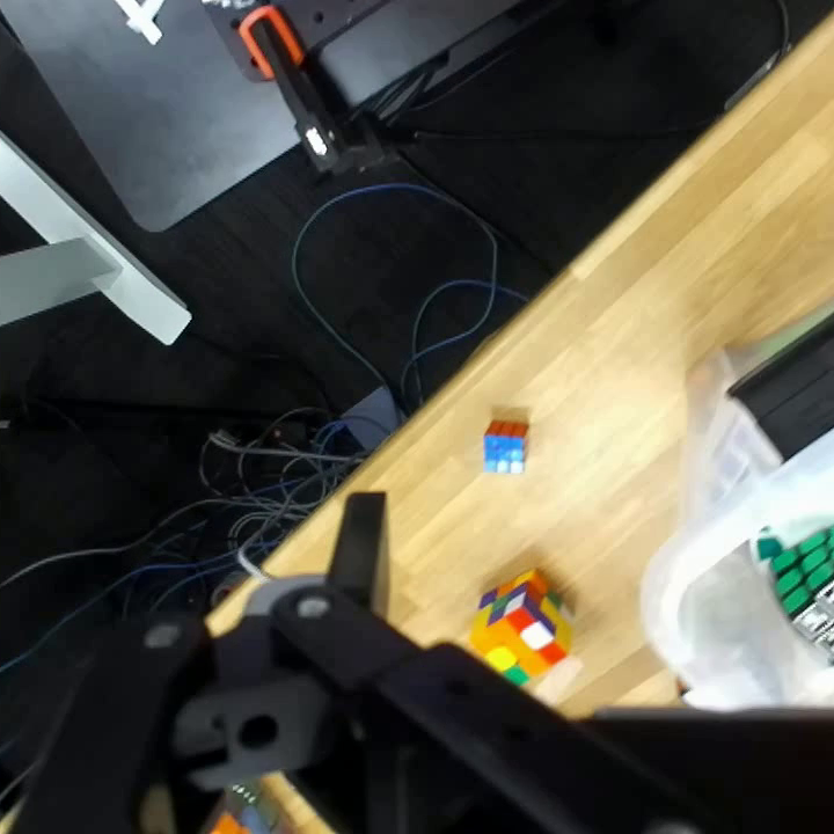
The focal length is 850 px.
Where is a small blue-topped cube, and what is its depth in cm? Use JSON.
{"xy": [507, 432], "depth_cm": 63.0}
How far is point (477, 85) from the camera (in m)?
1.302
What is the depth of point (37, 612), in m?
1.838
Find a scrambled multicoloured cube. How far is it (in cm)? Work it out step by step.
Location: (524, 629)
Opposite edges: (495, 589), (547, 668)
Span in the image = sqrt((547 - 495)^2 + (668 - 589)^2) = 95 px
Physical span: about 7.3 cm
Distance = focal length * physical span / span in the image = 850 * 7.3 / 95 = 65.3 cm
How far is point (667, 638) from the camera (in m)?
0.373
